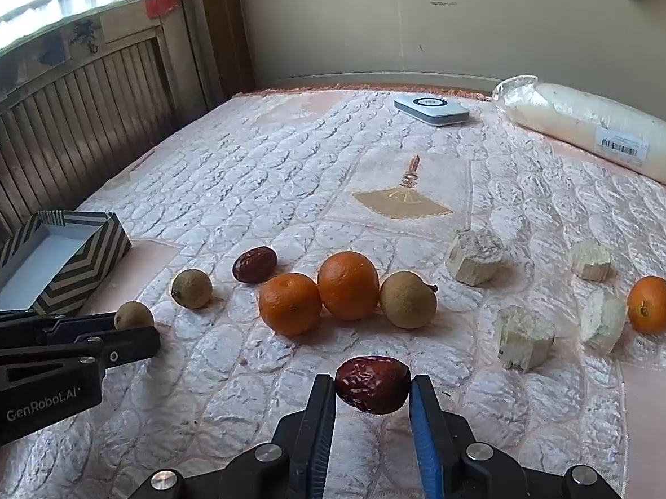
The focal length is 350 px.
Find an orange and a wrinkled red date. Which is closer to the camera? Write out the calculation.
Orange: pixel (348, 278), depth ≈ 16.2 cm
Wrinkled red date: pixel (373, 385), depth ≈ 11.5 cm
Depths: 11.5 < 16.2
Answer: wrinkled red date
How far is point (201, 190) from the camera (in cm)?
30.0
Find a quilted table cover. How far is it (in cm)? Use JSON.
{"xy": [207, 187], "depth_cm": 30.0}
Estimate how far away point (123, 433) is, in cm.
13.8
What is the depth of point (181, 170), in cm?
34.8
